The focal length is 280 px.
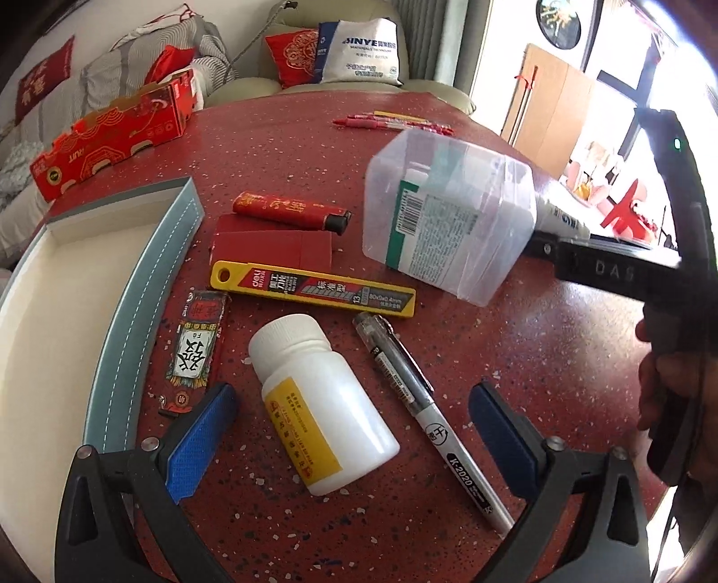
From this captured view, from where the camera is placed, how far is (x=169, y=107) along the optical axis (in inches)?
9.52

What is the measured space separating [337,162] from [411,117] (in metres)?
0.186

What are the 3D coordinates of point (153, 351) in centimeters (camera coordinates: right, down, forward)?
(-10.6, 2.4, 11.8)

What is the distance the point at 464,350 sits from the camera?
0.133m

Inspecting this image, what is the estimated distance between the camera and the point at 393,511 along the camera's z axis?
0.089 meters

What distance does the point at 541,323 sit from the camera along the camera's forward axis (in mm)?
146

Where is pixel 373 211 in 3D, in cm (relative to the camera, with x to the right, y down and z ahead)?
(1.0, -4.4, 12.2)

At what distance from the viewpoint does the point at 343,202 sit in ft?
0.637

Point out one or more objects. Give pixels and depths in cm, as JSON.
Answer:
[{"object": "red worktop", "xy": [538, 358], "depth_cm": 13.1}, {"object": "yellow-label bottle", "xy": [321, 408], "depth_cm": 8.1}, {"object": "grey tray", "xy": [134, 314], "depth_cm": 10.1}]

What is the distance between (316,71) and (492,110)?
3.373ft

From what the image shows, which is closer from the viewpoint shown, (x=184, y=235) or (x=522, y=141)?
(x=184, y=235)

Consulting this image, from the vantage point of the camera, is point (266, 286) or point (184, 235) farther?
point (184, 235)

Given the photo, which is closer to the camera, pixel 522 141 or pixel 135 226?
pixel 135 226

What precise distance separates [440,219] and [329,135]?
23.7cm

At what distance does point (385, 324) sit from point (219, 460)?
10.0 cm

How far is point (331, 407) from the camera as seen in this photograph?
81 mm

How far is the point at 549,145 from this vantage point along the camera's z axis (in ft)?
4.324

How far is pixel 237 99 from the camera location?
2.178 ft
